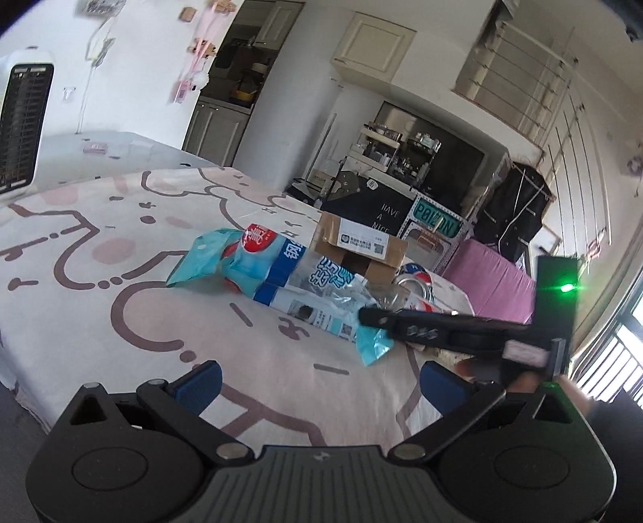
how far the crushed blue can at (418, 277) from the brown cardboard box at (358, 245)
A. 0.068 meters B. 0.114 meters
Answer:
B
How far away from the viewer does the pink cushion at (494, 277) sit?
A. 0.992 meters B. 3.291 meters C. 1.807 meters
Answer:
C
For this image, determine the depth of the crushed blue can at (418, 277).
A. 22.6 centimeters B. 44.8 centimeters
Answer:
B
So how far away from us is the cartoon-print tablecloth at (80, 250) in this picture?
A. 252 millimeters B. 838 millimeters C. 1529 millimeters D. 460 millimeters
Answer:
A
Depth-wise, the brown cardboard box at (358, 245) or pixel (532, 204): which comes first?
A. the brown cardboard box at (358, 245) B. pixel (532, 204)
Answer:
A
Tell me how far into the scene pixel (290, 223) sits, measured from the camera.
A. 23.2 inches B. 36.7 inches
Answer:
A
